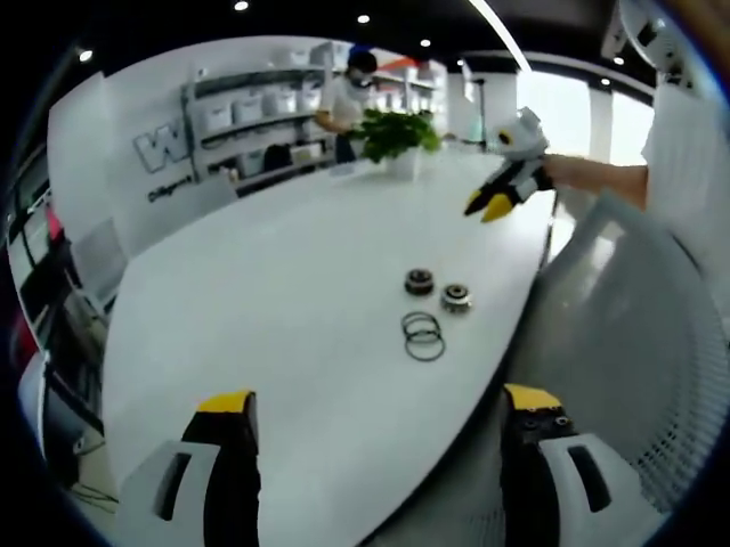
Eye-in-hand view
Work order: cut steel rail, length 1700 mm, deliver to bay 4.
**Question:** From where this photo was taken, how far away is the leafy plant @ [394, 130] (inches)?
**Answer:** 31.1 inches

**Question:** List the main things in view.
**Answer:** White table, leafy plant, metal parts, black rings, grippers, shelves, chairs, people

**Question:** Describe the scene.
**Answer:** A long white table stands in a bright room with a dark ceiling, with two round metal parts and some thin black rings on it. A person on the right reaches over the table with a white and black gripper with yellow tips. Farther back, another person stands near a leafy green plant, with shelves of containers along the wall.

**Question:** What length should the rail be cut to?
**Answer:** 1700 mm

**Question:** which is deeper the surface at [294, 125] or the surface at [261, 345]
**Answer:** The surface at [294, 125]

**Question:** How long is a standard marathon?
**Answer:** About 42.2 km

**Question:** I need to know: is the surface at [400, 282] over 8.1 inches from the camera?
**Answer:** Yes

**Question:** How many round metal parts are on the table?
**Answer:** Two

**Question:** Tell me the distance from the camera to the surface at [454, 100]. Use inches.
**Answer:** 150.5 inches

